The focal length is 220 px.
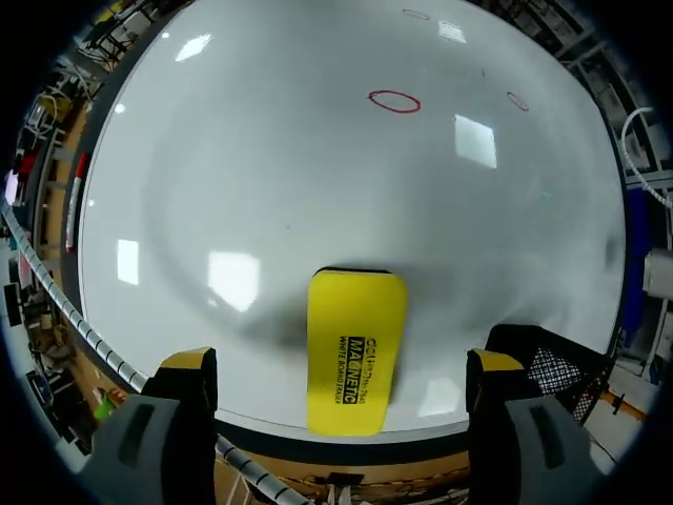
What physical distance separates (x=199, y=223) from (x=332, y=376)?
128 millimetres

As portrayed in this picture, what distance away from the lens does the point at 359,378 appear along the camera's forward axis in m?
0.107

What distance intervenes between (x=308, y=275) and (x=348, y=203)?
0.049 m

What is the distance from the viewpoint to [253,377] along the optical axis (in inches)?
5.26

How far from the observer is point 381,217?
130 millimetres

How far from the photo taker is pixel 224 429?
0.458 ft

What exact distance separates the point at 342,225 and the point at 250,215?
57 mm

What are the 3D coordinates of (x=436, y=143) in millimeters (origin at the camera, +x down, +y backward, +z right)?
(-78, -128, 65)

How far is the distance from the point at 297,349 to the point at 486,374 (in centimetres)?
11.1

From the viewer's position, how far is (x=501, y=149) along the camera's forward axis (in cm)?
12.9

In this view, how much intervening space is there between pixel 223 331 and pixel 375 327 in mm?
103

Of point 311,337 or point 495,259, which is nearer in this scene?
point 311,337

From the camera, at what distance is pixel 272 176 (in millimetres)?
127

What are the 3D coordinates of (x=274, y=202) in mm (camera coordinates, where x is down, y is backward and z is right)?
(-33, -128, -41)

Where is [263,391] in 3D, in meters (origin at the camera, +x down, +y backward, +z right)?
(0.099, -0.134, -0.058)

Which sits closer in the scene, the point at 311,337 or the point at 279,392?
the point at 311,337

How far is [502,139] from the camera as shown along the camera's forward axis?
12.9 cm

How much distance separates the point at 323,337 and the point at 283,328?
0.126 feet

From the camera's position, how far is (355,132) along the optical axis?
4.99 inches

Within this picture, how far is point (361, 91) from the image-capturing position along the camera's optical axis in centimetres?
12.5

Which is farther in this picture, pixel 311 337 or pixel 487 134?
pixel 487 134
